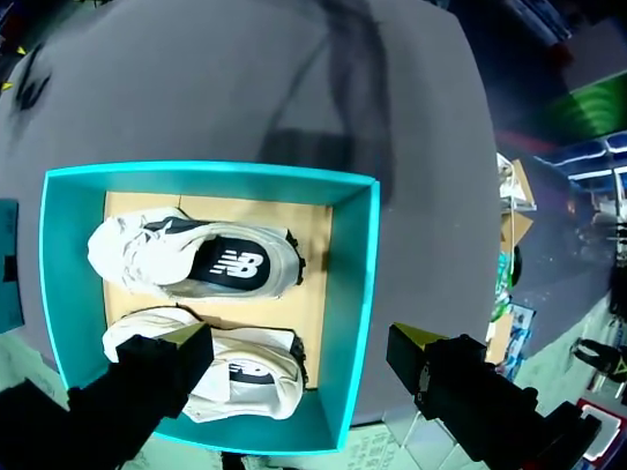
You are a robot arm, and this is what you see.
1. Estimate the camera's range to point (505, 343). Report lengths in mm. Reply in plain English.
Point (505, 343) is at a depth of 1036 mm.
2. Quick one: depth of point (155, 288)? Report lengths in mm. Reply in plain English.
The distance from the camera to point (155, 288) comes out to 200 mm.
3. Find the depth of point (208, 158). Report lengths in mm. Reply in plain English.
Point (208, 158) has a depth from the camera of 311 mm.
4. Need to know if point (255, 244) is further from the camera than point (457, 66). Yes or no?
no
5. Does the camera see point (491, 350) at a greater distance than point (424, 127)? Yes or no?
yes
